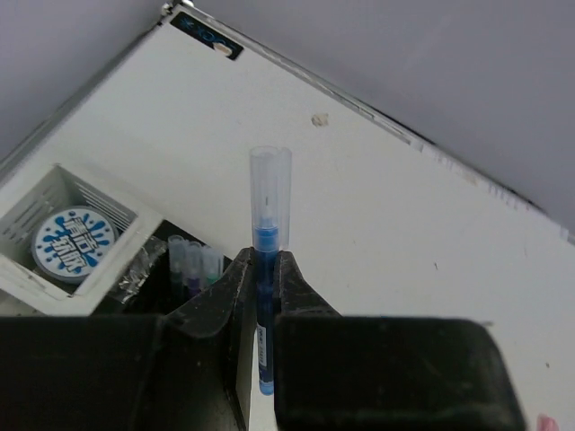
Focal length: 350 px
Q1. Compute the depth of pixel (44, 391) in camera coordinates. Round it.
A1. 3 cm.

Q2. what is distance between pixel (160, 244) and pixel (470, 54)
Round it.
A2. 45 cm.

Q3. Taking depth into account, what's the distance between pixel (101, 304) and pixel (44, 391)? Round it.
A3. 24 cm.

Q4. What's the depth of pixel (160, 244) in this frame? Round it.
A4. 27 cm.

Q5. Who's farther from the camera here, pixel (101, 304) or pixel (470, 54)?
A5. Pixel (470, 54).

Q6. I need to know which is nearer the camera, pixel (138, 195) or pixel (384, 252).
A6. Pixel (138, 195).

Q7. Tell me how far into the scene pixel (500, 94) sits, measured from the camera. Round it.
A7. 47 cm.

